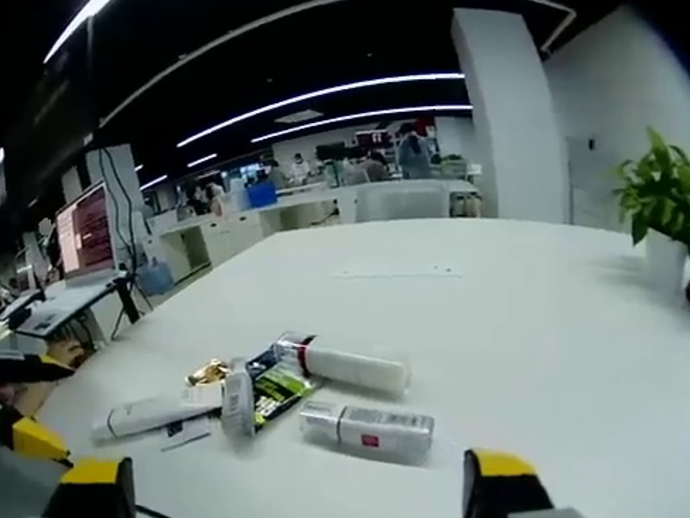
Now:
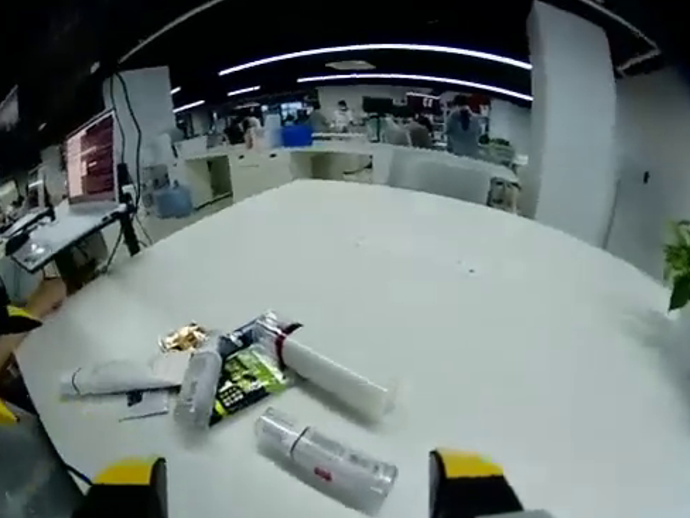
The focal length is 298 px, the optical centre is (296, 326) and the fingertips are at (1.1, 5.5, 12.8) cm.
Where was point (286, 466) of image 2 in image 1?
[334, 447]
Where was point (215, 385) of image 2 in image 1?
[252, 399]
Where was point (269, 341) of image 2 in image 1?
[291, 357]
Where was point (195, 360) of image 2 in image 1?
[230, 380]
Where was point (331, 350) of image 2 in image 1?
[347, 348]
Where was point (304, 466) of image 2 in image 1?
[351, 441]
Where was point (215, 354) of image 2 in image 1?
[246, 374]
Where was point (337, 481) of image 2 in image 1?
[382, 445]
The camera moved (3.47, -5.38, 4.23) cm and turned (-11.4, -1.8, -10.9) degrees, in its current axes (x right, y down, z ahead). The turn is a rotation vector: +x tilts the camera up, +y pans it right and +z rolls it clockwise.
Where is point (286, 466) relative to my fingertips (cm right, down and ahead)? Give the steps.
Same point in image 1: (334, 447)
Lens distortion: small
Corrected for the turn = (334, 447) rotated by (11.4, 1.8, 10.9) degrees = (324, 388)
Disparity in y = 388 − 466 = -78 px
Pixels from centre = 388 − 326 = 62 px
Depth = (focal length × move down − pixels from centre × move ahead) ÷ disparity = (298 × (-5.38) − 62 × 4.23) ÷ (-78) = (-1603.24 − 262.26) ÷ (-78) = -1865.5 ÷ (-78) = 23.9 cm
Right of the camera ≈ -0.9 cm
Down from the camera ≈ 12.2 cm
From the fingertips = (right, down, depth) − fingertips = (-0.9, 12.2, 23.9) − (1.1, 5.5, 12.8) = (-2.0, 6.7, 11.1) cm
Between the fingers? no
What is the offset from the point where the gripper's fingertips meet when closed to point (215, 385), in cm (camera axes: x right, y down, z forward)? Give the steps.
Same point in image 1: (252, 399)
Lens distortion: small
Corrected for the turn = (252, 399) rotated by (11.4, 1.8, 10.9) degrees = (255, 330)
Disparity in y = 330 − 385 = -55 px
Pixels from centre = 330 − 326 = 4 px
Depth = (focal length × move down − pixels from centre × move ahead) ÷ disparity = (298 × (-5.38) − 4 × 4.23) ÷ (-55) = (-1603.24 − 16.92) ÷ (-55) = -1620.16 ÷ (-55) = 29.5 cm
Right of the camera ≈ -8.3 cm
Down from the camera ≈ 6.1 cm
From the fingertips = (right, down, depth) − fingertips = (-8.3, 6.1, 29.5) − (1.1, 5.5, 12.8) = (-9.4, 0.6, 16.7) cm
Between the fingers? no
